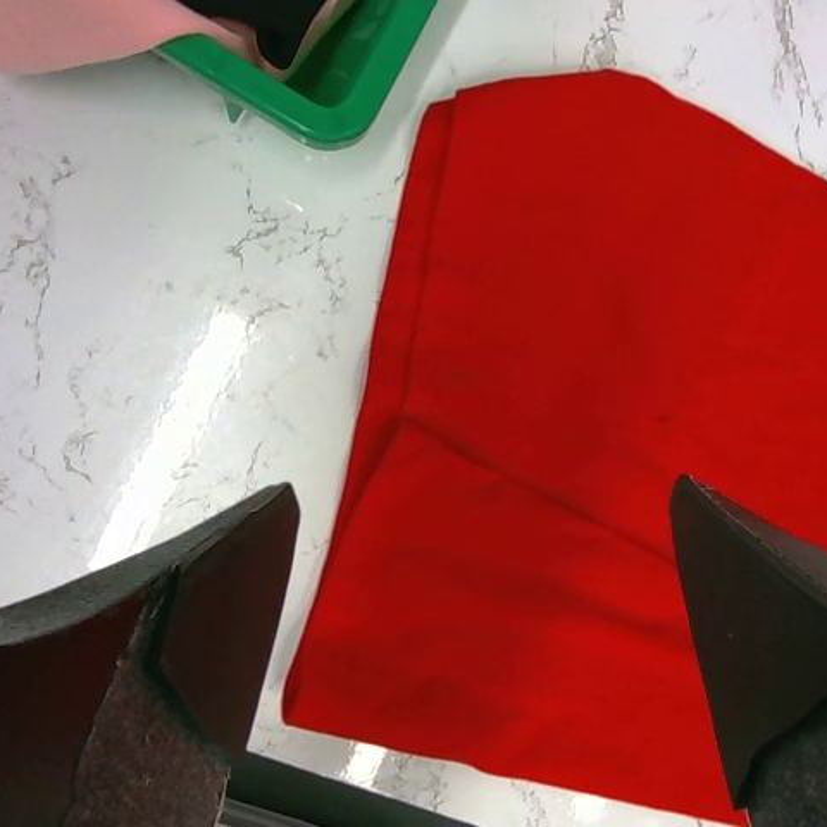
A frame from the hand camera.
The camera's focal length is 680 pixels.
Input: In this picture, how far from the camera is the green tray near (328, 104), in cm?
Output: 25.1 centimeters
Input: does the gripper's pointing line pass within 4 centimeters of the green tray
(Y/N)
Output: N
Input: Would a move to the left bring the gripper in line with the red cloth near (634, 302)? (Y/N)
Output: N
